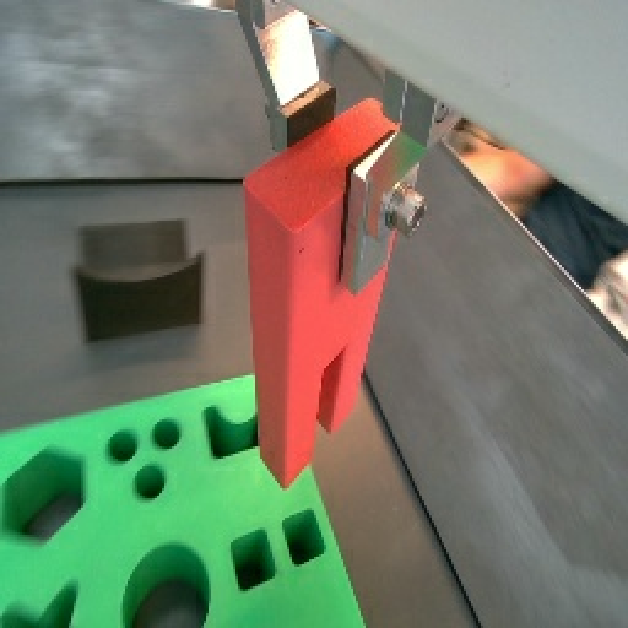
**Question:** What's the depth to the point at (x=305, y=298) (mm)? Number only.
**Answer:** 128

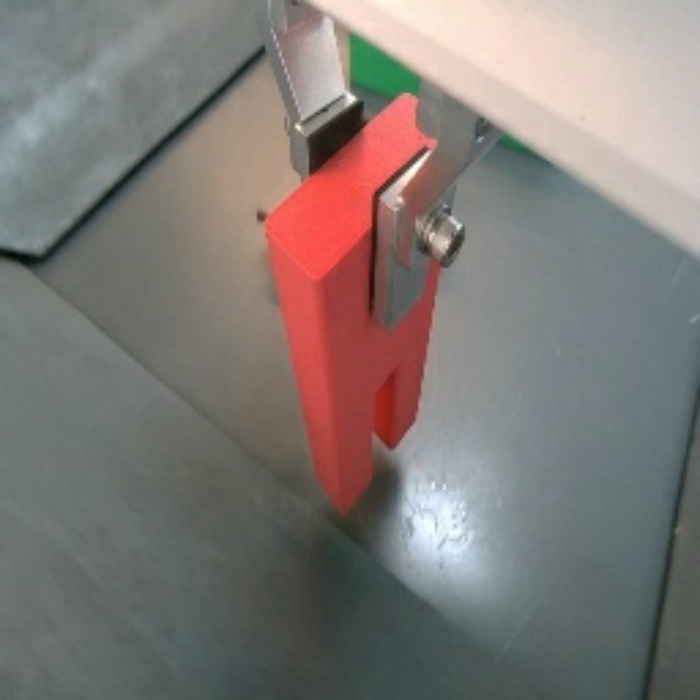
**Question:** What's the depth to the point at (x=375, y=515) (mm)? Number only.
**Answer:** 270

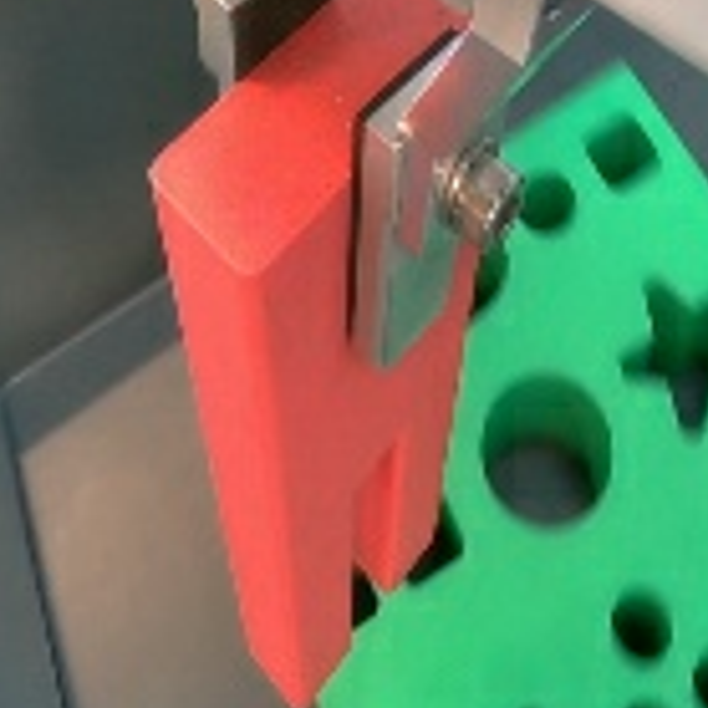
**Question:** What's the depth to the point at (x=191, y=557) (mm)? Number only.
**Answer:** 387

